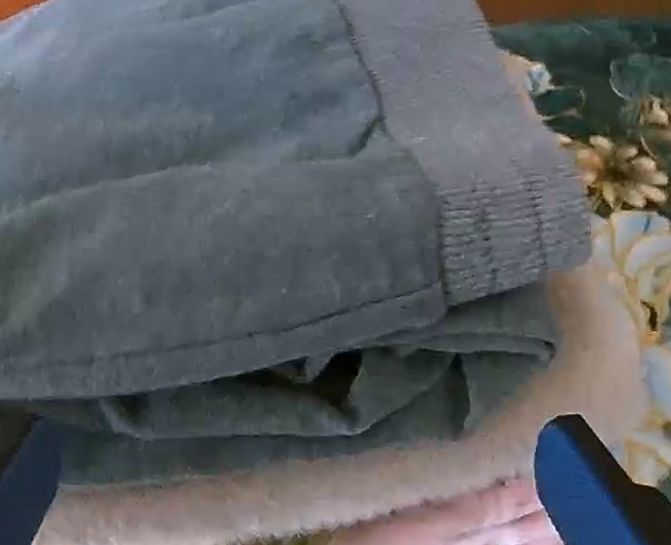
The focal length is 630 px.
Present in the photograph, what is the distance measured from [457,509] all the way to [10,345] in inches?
7.25

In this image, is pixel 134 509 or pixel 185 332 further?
pixel 134 509

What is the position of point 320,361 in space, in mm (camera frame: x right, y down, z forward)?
(-4, 21, 148)

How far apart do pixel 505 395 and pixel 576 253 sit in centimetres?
4.8

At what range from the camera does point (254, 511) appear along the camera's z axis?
0.17 metres

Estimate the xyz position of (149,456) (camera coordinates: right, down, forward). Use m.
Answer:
(-0.049, 0.049, 0.156)

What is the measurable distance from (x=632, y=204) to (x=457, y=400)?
0.33 m

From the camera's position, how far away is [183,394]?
153 millimetres

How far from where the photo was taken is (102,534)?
161mm

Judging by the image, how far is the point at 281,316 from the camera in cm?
13.3

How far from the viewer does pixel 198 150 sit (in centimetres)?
15.8

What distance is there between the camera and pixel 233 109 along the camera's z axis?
16.2 centimetres

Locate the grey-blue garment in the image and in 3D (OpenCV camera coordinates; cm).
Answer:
[152,199], at (-4.2, -1.7, 14.0)

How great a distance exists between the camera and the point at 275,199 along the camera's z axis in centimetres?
13.8

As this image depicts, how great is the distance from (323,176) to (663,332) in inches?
12.29

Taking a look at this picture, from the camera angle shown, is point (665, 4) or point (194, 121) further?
point (665, 4)

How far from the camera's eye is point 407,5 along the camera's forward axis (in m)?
0.17

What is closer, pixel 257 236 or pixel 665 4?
pixel 257 236
